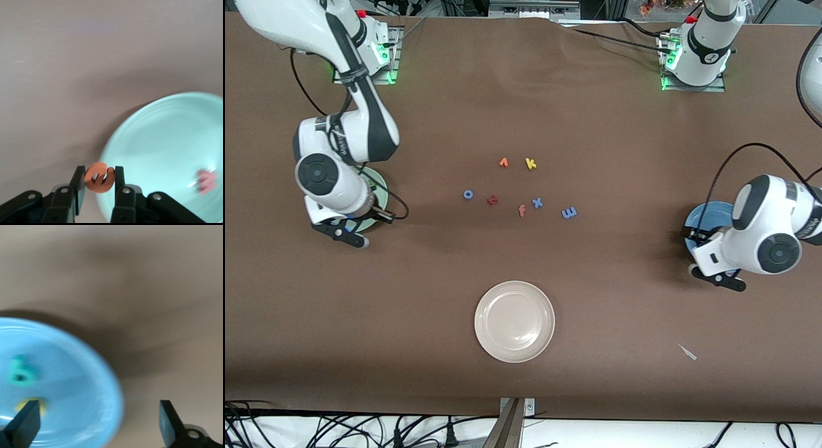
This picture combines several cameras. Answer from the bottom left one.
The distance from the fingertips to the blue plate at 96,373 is 4.0 cm.
